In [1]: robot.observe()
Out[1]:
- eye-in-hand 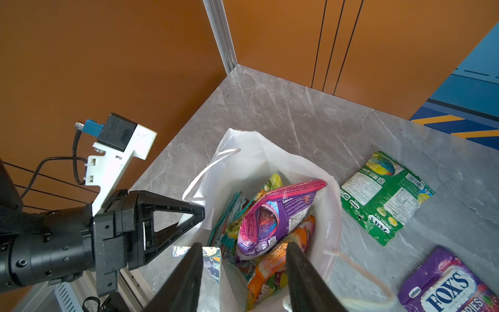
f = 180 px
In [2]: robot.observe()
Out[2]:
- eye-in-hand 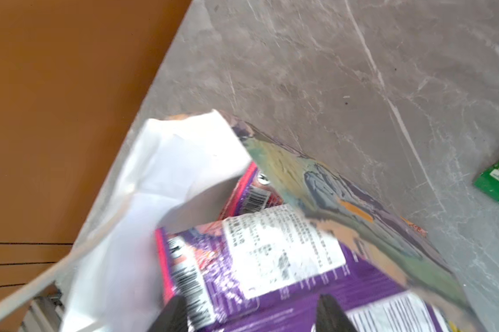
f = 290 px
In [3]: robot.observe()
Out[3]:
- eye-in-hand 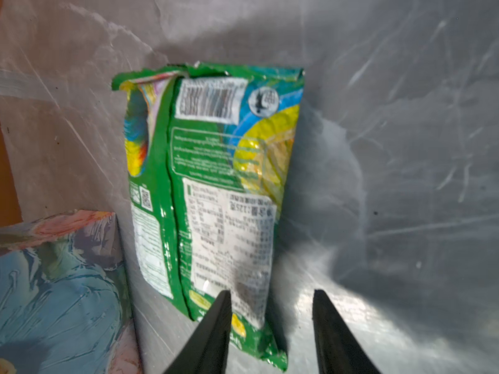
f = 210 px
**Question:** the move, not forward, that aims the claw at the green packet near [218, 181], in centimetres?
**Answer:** Left 2 centimetres, then up 5 centimetres.

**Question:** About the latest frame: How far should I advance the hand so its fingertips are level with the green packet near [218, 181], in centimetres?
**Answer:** 2 centimetres.

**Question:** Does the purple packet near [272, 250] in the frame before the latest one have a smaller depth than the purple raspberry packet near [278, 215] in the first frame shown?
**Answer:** Yes.

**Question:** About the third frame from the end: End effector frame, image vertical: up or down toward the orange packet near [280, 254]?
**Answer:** Down.

